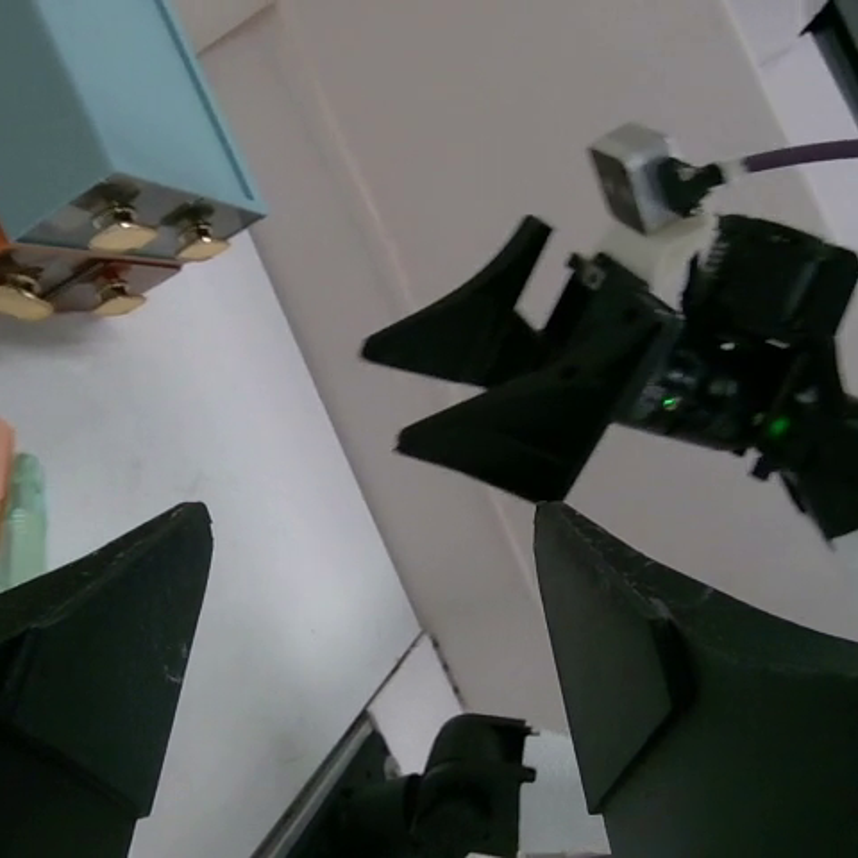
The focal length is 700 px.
i wonder if the gold knob at (117, 231) is wider than 2 centimeters
(A) Yes (B) No
-> (A) Yes
What distance is there between the drawer box at (77, 102) and the gold knob at (117, 231)?
(A) 23.4 centimeters (B) 6.0 centimeters (C) 3.0 centimeters (D) 11.8 centimeters
-> (B) 6.0 centimeters
the depth at the drawer box at (77, 102)?
(A) 20.4 centimeters (B) 13.3 centimeters (C) 31.3 centimeters
-> (C) 31.3 centimeters
